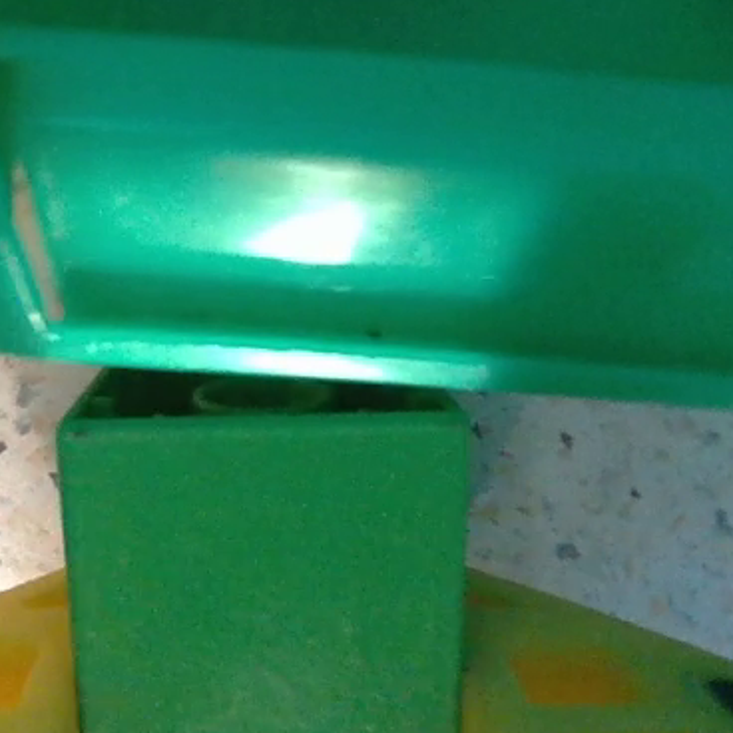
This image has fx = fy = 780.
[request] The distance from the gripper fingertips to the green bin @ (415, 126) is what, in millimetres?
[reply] 70 millimetres.
